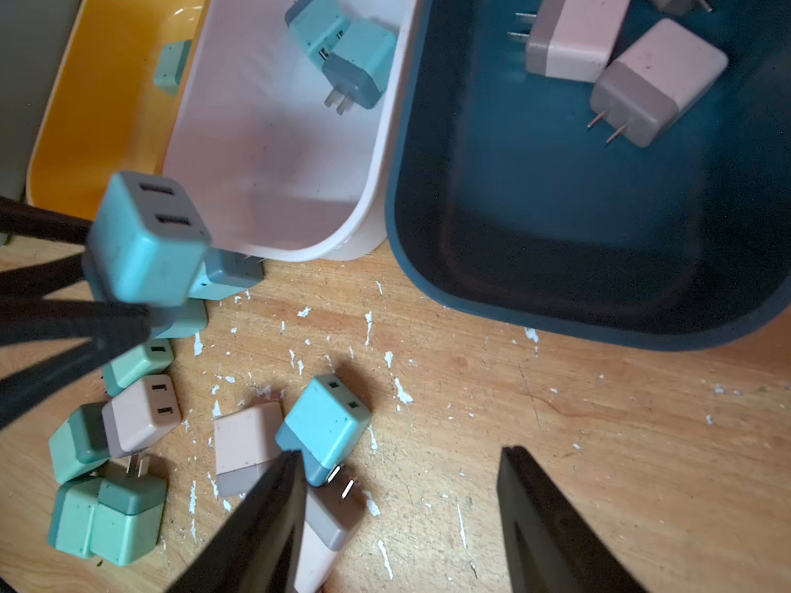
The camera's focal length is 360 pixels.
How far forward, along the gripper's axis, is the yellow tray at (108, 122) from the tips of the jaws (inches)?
Approximately 12.1 inches
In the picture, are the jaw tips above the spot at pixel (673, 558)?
Yes
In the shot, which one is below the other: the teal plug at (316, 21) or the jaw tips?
The jaw tips
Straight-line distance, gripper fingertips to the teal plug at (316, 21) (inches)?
Approximately 11.4 inches
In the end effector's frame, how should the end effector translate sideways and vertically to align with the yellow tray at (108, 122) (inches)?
11.3 inches to the left, then 1.7 inches up
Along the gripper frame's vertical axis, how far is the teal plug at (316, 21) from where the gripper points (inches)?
4.6 inches up
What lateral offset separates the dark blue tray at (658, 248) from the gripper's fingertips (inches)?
5.3 inches to the right
